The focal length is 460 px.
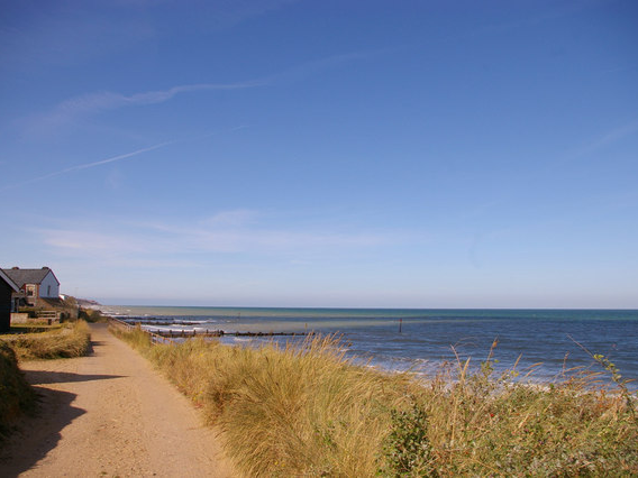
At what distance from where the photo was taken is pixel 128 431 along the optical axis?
7.23 m

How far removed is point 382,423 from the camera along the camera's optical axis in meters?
4.59

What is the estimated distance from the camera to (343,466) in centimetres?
410

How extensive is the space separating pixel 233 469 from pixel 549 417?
3.68 metres

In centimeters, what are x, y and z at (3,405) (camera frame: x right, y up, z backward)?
(-454, -241, -656)

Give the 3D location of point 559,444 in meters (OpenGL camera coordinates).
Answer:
(1.88, -1.62, -3.63)

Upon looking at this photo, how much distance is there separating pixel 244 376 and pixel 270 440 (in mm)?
1827

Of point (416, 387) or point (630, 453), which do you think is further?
point (416, 387)

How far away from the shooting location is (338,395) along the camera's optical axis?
18.7ft

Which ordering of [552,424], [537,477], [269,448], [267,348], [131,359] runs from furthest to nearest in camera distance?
[131,359], [267,348], [269,448], [552,424], [537,477]

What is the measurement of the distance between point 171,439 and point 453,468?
4.99 meters

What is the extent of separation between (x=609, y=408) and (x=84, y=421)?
24.9 feet

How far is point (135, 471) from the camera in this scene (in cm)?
559

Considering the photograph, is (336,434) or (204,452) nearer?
(336,434)

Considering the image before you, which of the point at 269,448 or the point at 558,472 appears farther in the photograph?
the point at 269,448

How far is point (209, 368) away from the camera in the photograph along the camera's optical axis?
954cm

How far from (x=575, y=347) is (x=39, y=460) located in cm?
3651

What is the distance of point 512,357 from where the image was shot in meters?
25.2

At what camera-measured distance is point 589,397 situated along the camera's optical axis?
5.56 meters

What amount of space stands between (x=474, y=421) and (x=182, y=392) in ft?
26.1

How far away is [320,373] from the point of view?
6.57m

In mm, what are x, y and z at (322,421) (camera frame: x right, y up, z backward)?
(42, -1994, -5016)

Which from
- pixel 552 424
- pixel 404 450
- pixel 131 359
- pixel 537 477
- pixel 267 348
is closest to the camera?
pixel 537 477
